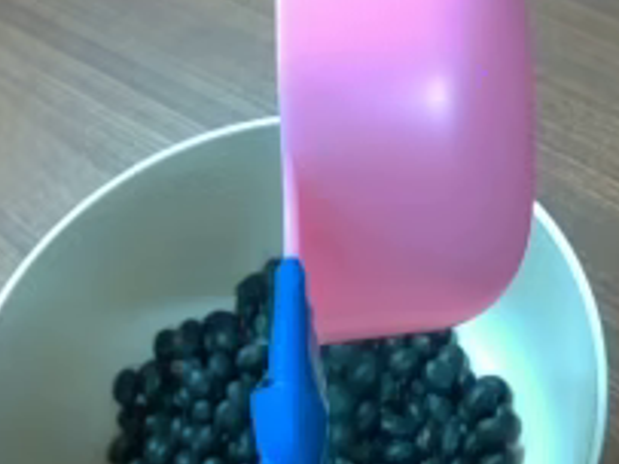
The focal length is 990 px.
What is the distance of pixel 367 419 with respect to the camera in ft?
0.926

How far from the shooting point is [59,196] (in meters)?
0.441

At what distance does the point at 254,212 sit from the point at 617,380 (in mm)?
132

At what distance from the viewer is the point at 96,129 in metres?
0.459

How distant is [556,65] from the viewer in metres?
0.407

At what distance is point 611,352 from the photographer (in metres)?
0.330

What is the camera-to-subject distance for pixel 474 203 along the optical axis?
13.1 centimetres

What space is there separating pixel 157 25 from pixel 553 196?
22.1cm

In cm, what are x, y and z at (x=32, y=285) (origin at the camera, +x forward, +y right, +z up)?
(28.4, -7.9, -1.5)

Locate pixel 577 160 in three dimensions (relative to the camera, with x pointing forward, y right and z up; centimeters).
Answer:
(37.7, 10.3, 2.7)

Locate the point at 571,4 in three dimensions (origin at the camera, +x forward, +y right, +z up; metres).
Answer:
(0.423, 0.112, 0.097)

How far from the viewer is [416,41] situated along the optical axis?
127 millimetres

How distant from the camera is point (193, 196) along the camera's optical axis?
30.2 centimetres

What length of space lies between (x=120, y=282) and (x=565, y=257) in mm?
138

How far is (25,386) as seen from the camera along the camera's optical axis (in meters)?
0.283
